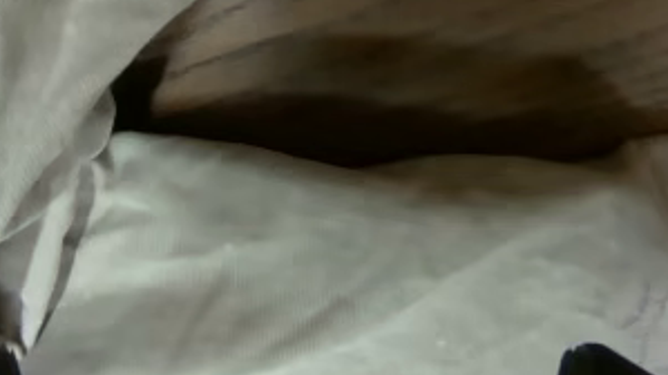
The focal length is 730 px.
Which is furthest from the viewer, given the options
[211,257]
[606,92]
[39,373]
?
[39,373]

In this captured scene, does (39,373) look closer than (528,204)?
No

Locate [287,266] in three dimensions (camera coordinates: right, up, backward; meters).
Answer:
(-0.013, -0.021, -0.194)

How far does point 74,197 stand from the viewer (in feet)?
0.646

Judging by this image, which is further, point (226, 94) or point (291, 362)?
point (291, 362)

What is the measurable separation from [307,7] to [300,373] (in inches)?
4.07

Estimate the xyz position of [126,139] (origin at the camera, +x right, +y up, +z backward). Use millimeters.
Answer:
(-55, 13, -189)

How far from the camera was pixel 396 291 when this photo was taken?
193mm

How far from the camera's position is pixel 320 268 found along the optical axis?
193 mm

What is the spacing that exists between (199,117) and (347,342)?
73mm

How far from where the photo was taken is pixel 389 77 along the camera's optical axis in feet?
0.585

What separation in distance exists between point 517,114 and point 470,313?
0.180 ft

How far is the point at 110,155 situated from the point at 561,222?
4.55 inches

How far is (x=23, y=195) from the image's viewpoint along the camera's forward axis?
0.189 m

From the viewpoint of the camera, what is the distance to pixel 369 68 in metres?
0.177

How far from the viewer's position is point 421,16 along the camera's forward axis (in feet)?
0.554

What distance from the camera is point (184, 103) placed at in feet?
0.622

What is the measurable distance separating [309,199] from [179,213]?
0.036 meters

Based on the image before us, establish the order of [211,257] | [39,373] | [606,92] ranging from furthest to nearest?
[39,373] > [211,257] > [606,92]

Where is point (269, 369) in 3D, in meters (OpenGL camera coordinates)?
(-0.019, -0.051, -0.209)

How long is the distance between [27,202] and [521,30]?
0.135 m

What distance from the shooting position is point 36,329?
21.7 cm

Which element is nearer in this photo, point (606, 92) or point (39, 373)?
point (606, 92)
